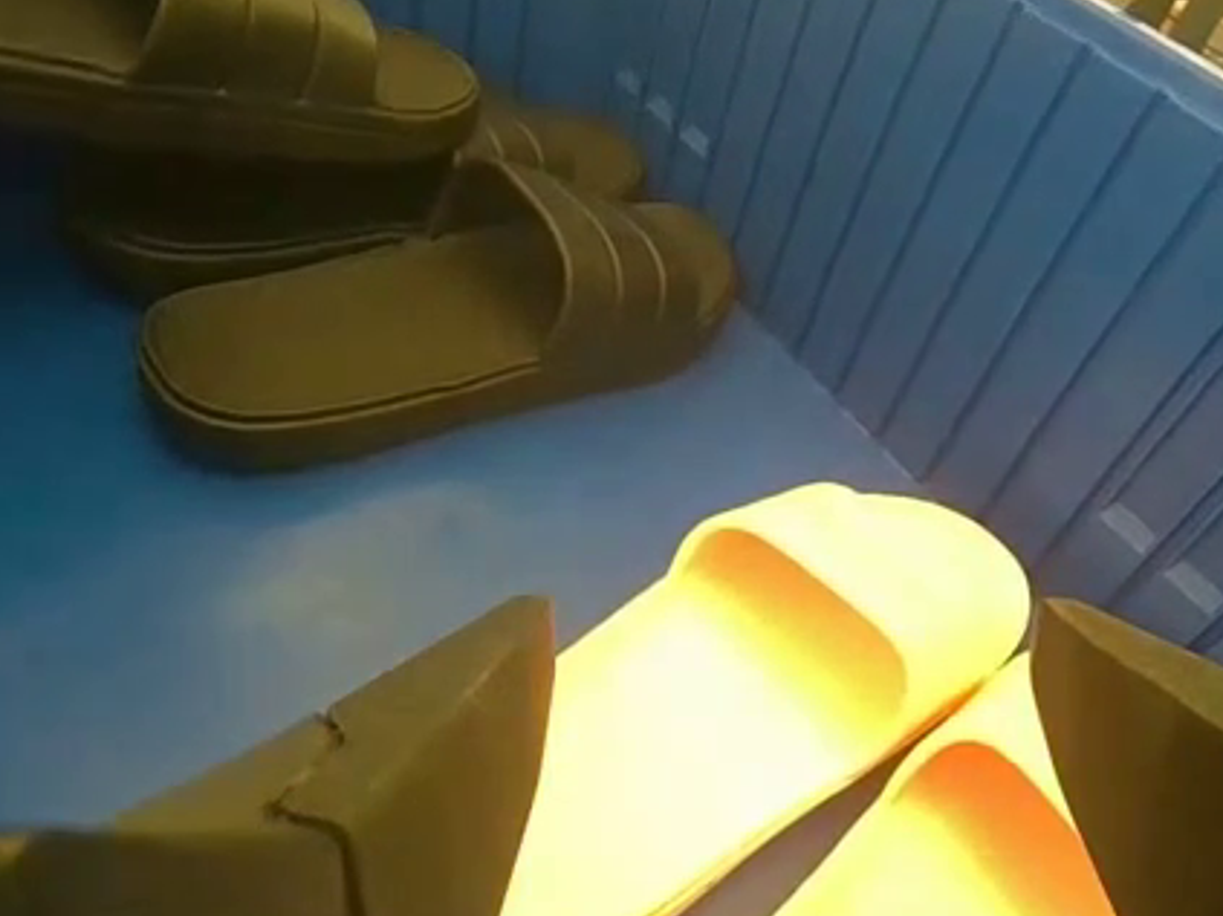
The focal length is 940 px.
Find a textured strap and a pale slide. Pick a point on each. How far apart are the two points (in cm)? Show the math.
Textured strap: pixel (258, 36), depth ≈ 32.6 cm
Pale slide: pixel (837, 611), depth ≈ 29.7 cm
Difference in the image plane ≈ 28.0 cm
Depth difference = 32.6 - 29.7 = 2.9 cm
Distance = √(difference in the image plane² + depth difference²) = √(28.0² + 2.9²) = 28.1 cm
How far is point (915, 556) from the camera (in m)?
0.330
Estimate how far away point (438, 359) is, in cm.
36.8
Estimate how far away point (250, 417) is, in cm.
32.4
